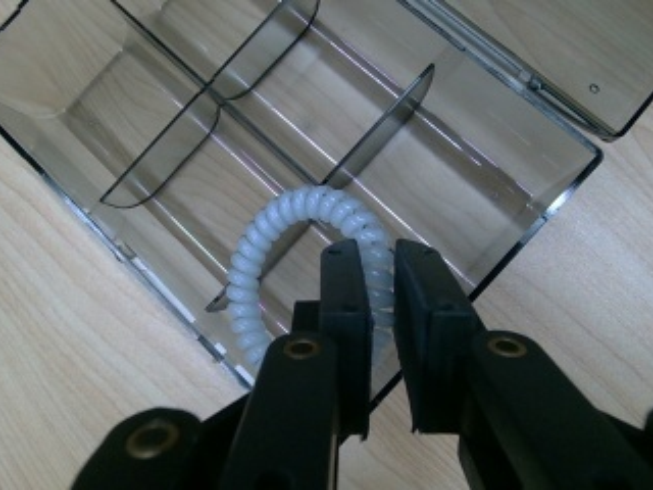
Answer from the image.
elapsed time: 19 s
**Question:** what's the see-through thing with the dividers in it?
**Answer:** It's a transparent plastic storage box split into compartments.

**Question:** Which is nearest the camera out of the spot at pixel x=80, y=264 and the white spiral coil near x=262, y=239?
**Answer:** Closer: the white spiral coil near x=262, y=239

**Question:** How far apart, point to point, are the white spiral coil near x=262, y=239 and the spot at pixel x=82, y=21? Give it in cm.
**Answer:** Estimated: 14.2cm.

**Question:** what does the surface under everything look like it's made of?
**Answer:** It looks like light wood or a wood-grain laminate.

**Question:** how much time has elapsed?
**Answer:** 19 seconds

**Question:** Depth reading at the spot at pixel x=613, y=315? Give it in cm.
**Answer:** About 16.2cm from the camera.

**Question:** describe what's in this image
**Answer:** A black gripper holds a pale spiral ring over a clear, divided box on a wood-grain surface.

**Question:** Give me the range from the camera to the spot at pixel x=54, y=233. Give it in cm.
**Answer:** The depth is 19.8cm.

